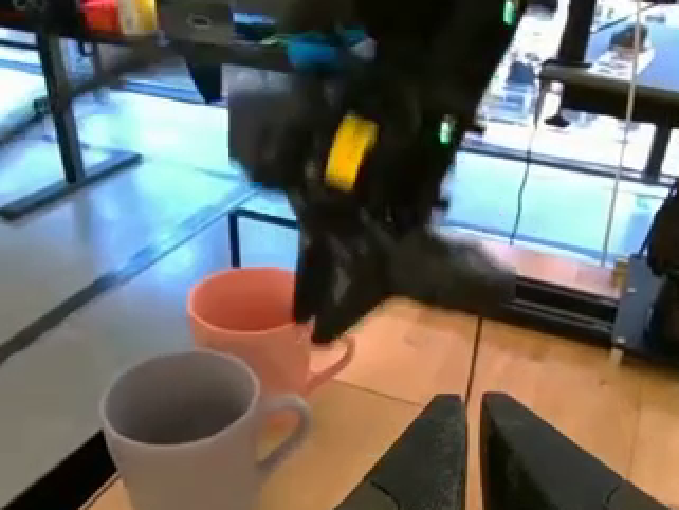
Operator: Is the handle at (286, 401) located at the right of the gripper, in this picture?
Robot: No
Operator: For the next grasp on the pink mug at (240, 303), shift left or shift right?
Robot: Left
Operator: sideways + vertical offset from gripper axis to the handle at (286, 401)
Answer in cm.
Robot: Left by 9.8 cm; down by 18.9 cm
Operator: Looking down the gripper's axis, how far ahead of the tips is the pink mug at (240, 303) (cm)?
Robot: 38.7 cm
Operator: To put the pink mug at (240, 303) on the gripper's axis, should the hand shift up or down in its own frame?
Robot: Down
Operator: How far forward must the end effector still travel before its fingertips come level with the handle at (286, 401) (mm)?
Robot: 355 mm
